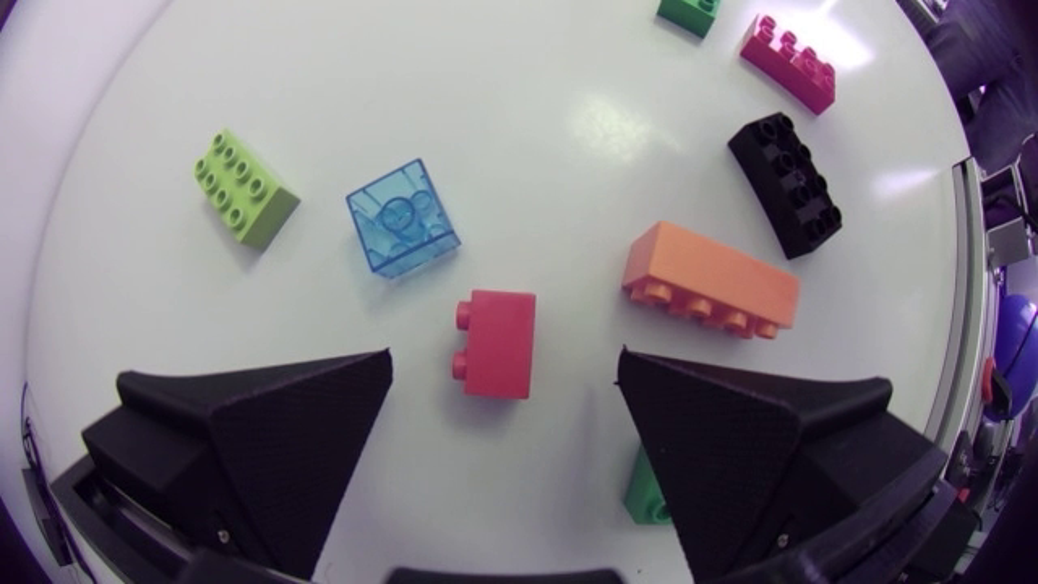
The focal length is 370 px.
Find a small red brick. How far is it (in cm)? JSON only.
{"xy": [495, 343], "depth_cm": 10.5}
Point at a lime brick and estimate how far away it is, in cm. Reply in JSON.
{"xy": [245, 188], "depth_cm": 13.2}
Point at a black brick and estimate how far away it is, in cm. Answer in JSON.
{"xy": [787, 161], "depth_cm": 12.3}
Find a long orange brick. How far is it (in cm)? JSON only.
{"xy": [712, 281], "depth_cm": 10.4}
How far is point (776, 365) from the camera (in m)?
0.126
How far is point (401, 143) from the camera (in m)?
0.152
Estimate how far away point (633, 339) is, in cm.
13.2
